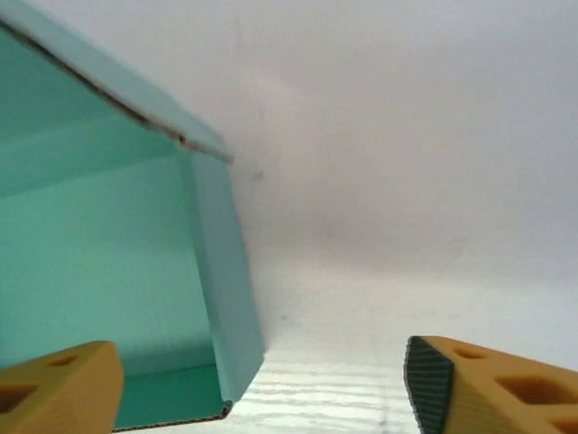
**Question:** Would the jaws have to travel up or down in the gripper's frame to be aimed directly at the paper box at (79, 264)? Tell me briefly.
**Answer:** It's down in the gripper's frame.

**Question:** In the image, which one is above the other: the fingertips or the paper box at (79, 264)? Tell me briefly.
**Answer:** In the image, the paper box at (79, 264) is above the fingertips.

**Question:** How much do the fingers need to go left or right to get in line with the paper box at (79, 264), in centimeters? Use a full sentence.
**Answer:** I need to move sideways to line up with the paper box at (79, 264), and the move is 9.3 cm left.

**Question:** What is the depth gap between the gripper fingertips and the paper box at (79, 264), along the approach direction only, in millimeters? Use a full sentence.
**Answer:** Along where the gripper points, the separation between its tips and the paper box at (79, 264) is 88 mm.

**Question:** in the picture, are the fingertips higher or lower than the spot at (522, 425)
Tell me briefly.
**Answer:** In the picture, the fingertips appear higher than the spot at (522, 425).

